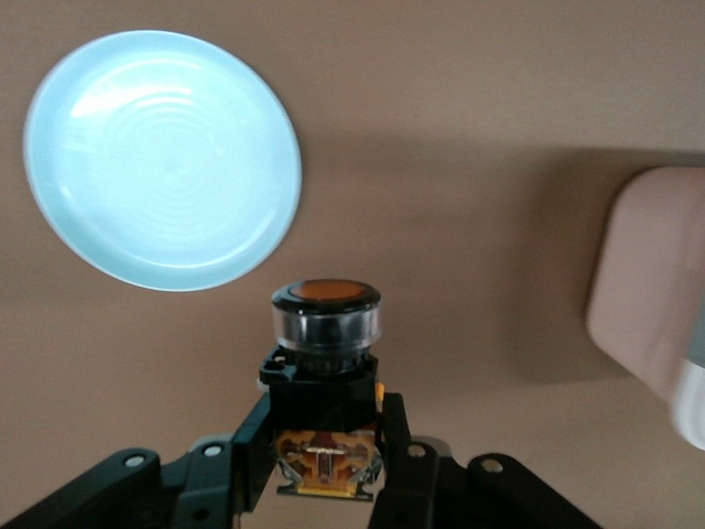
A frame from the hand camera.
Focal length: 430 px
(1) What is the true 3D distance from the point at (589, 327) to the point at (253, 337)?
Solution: 13.8 inches.
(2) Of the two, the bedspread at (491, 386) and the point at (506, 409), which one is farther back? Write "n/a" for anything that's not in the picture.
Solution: n/a
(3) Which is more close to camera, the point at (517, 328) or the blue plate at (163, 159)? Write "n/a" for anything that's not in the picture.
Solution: The blue plate at (163, 159).
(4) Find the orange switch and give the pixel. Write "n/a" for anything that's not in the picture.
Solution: (326, 332)
